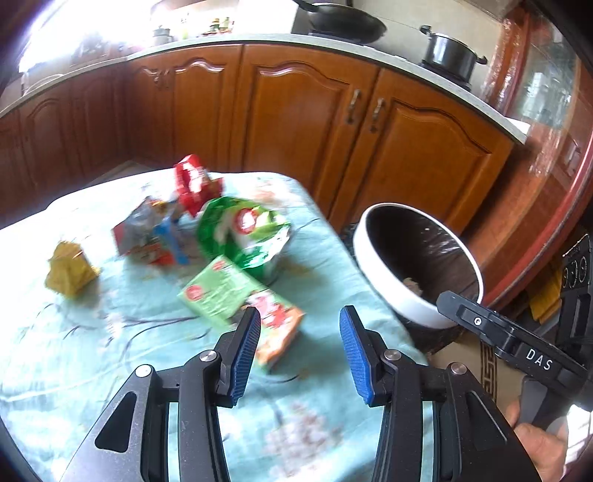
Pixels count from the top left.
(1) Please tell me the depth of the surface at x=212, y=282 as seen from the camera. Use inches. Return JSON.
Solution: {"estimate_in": 6.1}
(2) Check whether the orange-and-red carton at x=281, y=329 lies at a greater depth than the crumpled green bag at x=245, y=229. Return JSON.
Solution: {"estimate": false}
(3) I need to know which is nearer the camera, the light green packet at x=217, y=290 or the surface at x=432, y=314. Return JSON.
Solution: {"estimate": "light green packet at x=217, y=290"}
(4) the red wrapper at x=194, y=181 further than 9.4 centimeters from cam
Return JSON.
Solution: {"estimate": true}
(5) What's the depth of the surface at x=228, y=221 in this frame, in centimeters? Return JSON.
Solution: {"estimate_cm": 20.2}
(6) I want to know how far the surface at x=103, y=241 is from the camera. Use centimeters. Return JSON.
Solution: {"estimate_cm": 19.2}
